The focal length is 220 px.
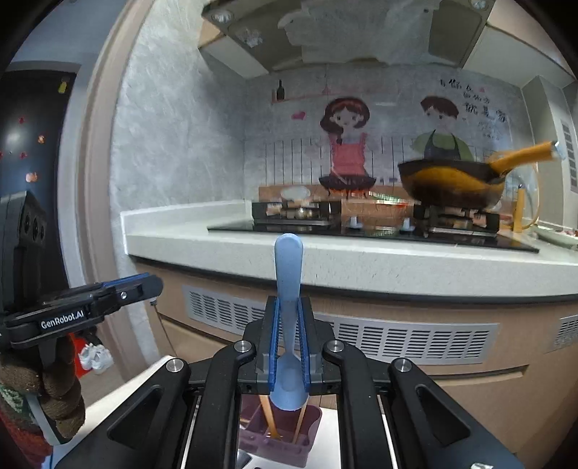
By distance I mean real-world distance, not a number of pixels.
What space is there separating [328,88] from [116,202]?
0.855 m

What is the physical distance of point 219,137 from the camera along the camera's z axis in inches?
30.08

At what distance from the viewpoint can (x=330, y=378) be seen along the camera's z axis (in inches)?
2.61

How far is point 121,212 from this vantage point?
0.441 meters

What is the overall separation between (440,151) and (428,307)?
2.261 feet

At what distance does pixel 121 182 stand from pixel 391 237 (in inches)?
23.73

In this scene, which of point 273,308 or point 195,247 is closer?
point 273,308

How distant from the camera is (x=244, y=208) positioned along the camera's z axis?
975 millimetres

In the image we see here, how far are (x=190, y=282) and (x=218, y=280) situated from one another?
0.077 meters

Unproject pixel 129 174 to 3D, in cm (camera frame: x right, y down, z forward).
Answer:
(-40.6, -18.3, 44.7)

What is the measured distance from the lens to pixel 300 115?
80.8 centimetres

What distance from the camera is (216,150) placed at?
76.6 centimetres

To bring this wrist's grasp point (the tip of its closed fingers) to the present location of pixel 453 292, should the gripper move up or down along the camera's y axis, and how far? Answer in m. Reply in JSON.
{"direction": "down", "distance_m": 0.024}

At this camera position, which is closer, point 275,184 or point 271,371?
point 271,371

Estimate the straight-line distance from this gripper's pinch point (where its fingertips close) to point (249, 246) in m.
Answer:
0.197

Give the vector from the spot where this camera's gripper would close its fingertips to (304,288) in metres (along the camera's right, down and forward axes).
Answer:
(0.025, 0.029, 0.198)

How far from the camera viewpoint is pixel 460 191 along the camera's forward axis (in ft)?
1.155

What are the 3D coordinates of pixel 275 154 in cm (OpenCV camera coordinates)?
(-5.1, -38.4, 88.6)

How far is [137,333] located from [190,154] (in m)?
0.579

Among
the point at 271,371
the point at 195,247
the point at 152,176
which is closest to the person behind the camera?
the point at 271,371

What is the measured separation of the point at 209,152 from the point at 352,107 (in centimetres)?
57.8

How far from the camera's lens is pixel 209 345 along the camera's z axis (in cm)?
44.0

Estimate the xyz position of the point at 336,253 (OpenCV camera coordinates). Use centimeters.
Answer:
(6.1, 1.0, 27.1)

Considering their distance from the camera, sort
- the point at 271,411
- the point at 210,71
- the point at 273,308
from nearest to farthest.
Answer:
the point at 273,308 → the point at 271,411 → the point at 210,71

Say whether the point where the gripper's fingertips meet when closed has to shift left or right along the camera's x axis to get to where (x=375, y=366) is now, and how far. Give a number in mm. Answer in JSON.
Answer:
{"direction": "right", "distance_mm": 31}

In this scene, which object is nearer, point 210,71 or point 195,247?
point 195,247

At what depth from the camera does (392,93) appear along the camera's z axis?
2.124 feet
